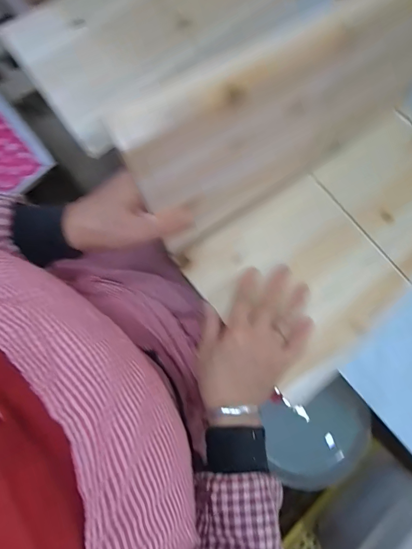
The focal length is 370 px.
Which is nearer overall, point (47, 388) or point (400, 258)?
point (47, 388)

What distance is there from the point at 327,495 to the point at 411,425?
1.467 ft

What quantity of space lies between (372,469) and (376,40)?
2.351 feet

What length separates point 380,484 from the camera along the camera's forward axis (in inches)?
24.14

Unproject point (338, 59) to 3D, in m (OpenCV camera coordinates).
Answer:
(0.109, -0.177, 0.305)

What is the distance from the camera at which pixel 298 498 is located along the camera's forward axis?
2.720 ft

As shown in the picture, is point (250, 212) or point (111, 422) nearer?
point (111, 422)

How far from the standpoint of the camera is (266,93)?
0.963ft

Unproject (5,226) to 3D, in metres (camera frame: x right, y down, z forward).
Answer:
(-0.166, -0.040, 0.328)

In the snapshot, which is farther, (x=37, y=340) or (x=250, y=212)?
(x=250, y=212)

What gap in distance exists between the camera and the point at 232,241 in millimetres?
456

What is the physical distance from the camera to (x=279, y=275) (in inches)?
16.78

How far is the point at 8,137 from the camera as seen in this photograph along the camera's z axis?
33.75 inches

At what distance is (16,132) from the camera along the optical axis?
0.856 m

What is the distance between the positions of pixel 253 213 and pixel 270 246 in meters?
0.046

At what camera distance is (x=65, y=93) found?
0.523 meters

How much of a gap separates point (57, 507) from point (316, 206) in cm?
38.6

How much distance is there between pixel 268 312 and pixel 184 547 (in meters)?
0.234

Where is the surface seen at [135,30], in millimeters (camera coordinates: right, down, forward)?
(-95, -334, 536)

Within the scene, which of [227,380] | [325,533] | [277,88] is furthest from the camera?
[325,533]

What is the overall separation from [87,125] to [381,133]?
37.9cm

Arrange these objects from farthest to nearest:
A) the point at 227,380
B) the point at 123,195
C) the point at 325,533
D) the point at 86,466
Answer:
the point at 325,533
the point at 227,380
the point at 123,195
the point at 86,466

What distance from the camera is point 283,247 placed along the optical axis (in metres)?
0.445
